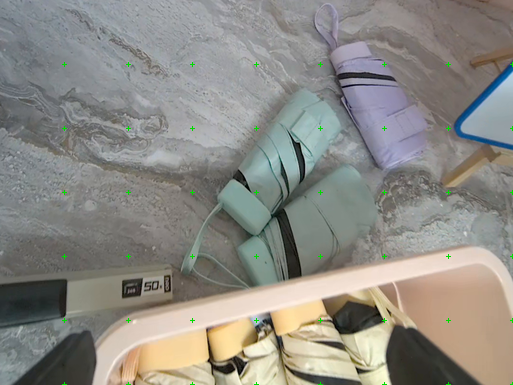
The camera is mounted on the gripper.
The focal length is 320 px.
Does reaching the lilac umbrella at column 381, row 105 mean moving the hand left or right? Right
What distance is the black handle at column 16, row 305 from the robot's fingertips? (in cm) 20.2 centimeters
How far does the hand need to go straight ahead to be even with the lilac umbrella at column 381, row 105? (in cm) 30.7 centimeters
